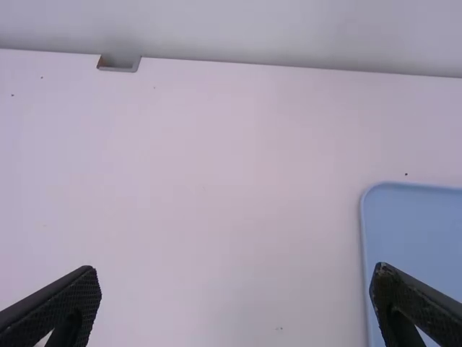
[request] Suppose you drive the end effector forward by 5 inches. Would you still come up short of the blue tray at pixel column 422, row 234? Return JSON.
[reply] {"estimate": true}
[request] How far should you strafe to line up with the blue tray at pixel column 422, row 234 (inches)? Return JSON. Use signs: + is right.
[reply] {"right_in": 8.4}
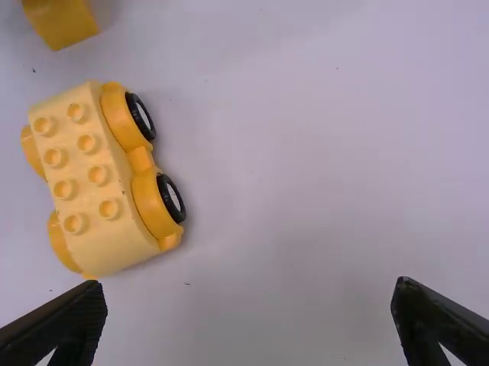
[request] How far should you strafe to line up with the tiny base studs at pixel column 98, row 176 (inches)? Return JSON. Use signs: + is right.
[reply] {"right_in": -2.6}
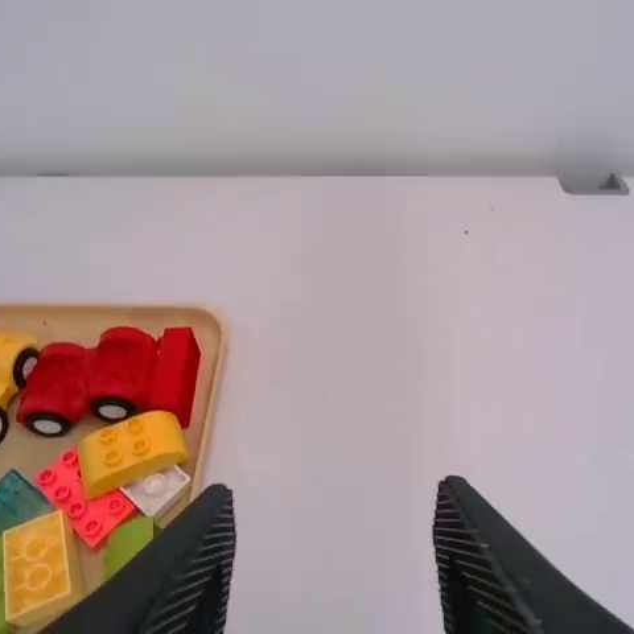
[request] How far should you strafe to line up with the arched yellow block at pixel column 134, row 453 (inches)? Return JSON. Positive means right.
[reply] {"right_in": -4.6}
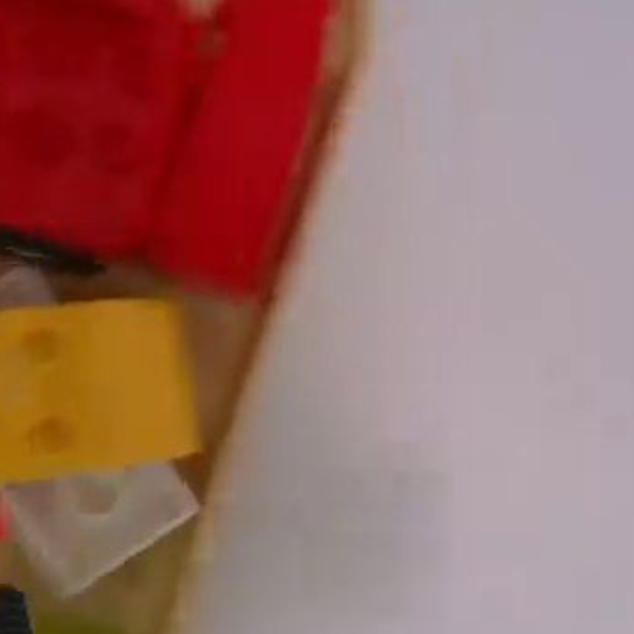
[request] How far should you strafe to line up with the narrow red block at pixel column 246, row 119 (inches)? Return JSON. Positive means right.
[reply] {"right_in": -1.0}
